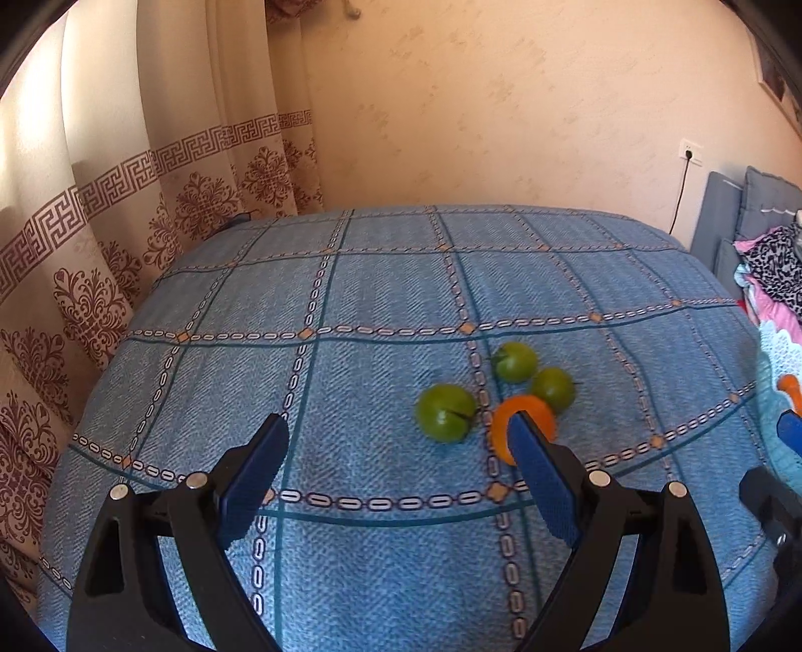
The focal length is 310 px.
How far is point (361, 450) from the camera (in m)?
0.167
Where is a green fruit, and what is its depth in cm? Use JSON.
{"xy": [446, 408], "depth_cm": 15.8}
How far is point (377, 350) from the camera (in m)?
0.224
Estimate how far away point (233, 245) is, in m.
0.377
